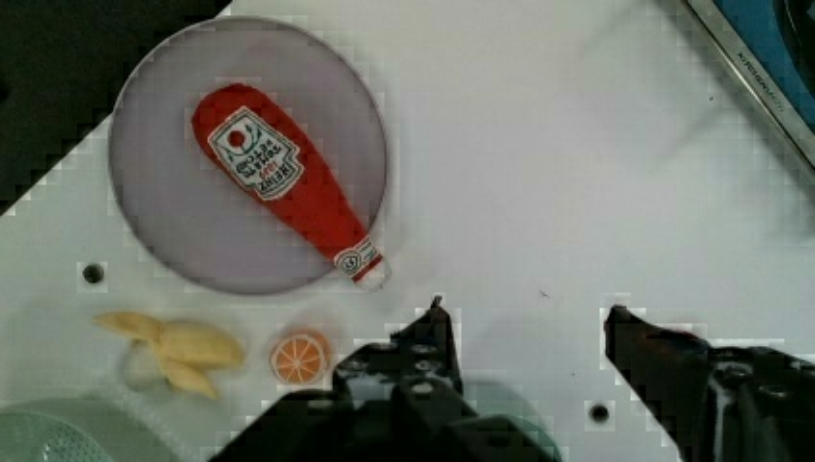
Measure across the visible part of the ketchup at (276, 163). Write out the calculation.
Real size ≈ 19.8 cm
Opposite edges: (206, 99), (385, 263)
Size in the image = √((385 - 206)² + (263 - 99)²) = 243 px
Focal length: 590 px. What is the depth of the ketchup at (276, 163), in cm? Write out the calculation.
Depth = focal length · real size / size in the image = 590 · 19.8 / 243 = 48.1 cm
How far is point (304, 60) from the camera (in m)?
0.510
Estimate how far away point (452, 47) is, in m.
0.525
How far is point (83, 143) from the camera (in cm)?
52.4
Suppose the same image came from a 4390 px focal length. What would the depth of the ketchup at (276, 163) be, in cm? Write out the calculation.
Depth = focal length · real size / size in the image = 4390 · 19.8 / 243 = 357.7 cm
